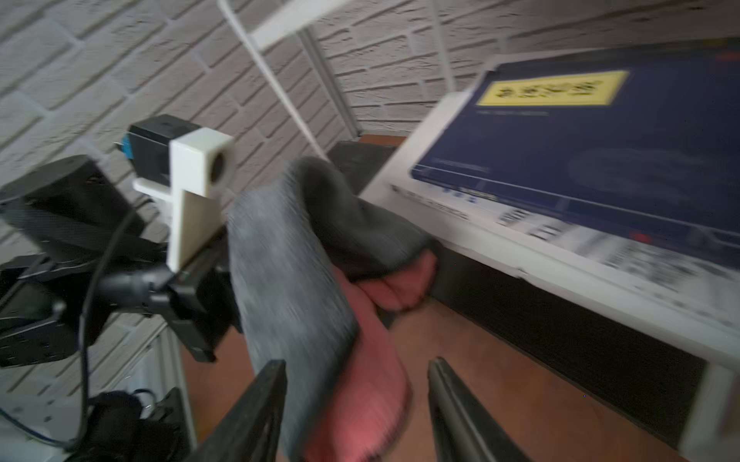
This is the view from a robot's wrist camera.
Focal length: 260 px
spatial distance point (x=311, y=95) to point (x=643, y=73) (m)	0.683
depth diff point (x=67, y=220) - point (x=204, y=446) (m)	0.109
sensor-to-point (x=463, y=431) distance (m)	0.063
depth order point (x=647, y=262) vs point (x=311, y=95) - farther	point (x=311, y=95)
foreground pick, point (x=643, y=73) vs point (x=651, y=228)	point (x=651, y=228)
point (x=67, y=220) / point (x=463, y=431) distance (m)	0.241
